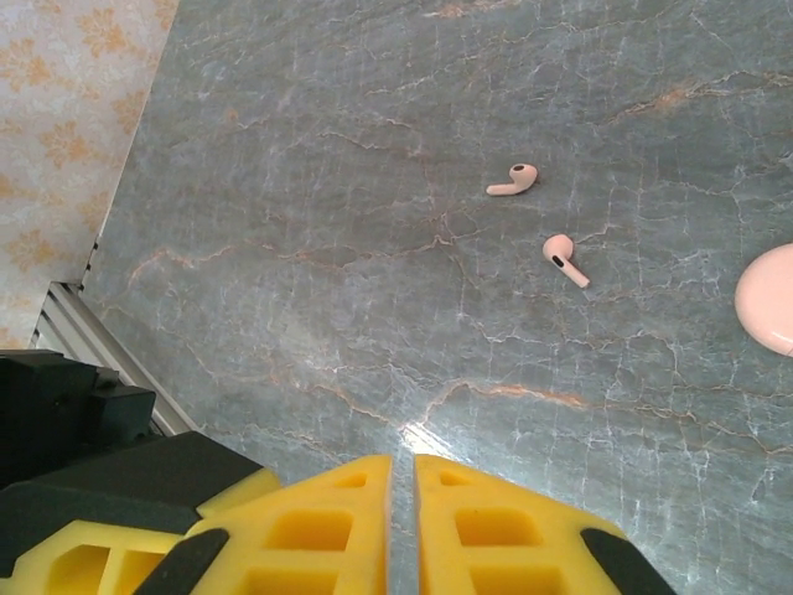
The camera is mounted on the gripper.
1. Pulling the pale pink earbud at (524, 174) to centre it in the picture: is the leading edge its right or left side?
left
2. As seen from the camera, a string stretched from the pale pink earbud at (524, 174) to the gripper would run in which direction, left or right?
left
